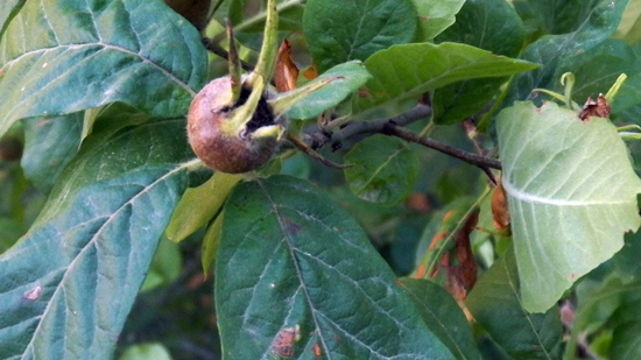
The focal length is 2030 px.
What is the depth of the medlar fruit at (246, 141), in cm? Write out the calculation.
Edges: (228, 75), (228, 174)
True span ≈ 2.4 cm
Apparent span = 174 - 75 = 99 px
Depth = focal length * true span / apparent span = 2030 * 2.4 / 99 = 49.2 cm
